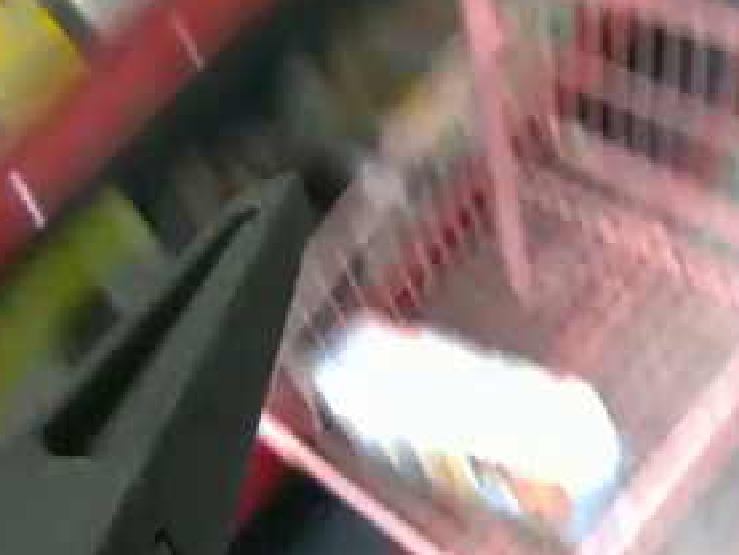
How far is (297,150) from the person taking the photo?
1054mm

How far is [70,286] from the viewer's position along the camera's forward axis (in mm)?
1008

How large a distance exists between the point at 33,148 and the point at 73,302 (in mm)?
391

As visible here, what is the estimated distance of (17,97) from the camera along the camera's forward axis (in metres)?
0.63

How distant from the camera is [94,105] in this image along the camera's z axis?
644 millimetres

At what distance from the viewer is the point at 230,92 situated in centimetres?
109.1

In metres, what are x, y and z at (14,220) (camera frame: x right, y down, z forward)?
(-0.229, -0.039, 0.639)

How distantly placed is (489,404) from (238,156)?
554 millimetres

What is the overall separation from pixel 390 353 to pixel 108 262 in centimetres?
42.7

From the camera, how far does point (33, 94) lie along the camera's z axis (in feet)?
2.07

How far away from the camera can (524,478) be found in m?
0.62

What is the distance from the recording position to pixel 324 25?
112.6 centimetres

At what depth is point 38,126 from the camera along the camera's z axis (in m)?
0.63

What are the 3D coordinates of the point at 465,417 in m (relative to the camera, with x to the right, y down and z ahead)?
(0.072, 0.103, 0.646)

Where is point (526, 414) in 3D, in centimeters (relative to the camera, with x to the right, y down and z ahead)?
(11.5, 10.1, 63.1)
